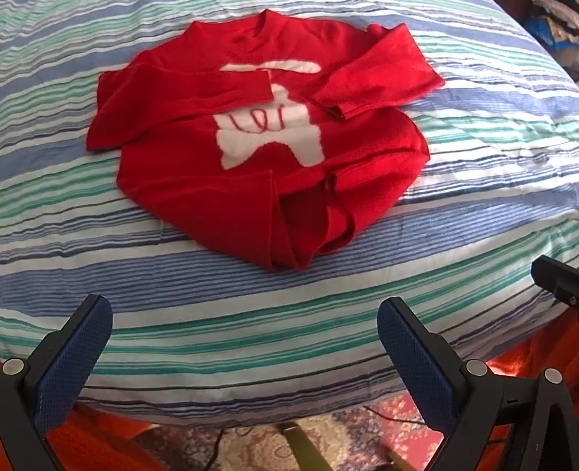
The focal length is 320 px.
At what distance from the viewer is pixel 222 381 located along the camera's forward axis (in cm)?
21.4

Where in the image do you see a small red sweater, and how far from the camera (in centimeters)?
[262, 134], 32.0 centimeters

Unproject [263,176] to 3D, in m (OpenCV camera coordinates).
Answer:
(-0.023, -0.054, 0.285)

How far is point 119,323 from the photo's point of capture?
0.755 ft

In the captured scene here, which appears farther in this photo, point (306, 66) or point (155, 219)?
point (306, 66)

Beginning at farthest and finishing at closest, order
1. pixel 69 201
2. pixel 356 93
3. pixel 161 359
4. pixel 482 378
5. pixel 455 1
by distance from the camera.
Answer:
1. pixel 455 1
2. pixel 356 93
3. pixel 69 201
4. pixel 161 359
5. pixel 482 378

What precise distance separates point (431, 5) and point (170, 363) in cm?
76.9

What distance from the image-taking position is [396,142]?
1.038 feet

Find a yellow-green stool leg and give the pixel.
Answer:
(306,459)

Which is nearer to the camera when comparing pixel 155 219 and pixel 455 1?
pixel 155 219

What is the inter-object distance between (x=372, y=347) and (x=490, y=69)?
1.675 feet

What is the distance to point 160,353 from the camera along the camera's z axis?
0.725ft

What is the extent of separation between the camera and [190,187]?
0.28m

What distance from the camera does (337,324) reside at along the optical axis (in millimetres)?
241

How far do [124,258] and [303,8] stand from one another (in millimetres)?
498

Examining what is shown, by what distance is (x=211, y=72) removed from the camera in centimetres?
35.2

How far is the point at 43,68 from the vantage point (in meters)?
0.38

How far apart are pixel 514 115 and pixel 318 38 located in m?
0.33

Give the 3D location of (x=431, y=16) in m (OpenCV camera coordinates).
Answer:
(0.303, -0.425, 0.480)
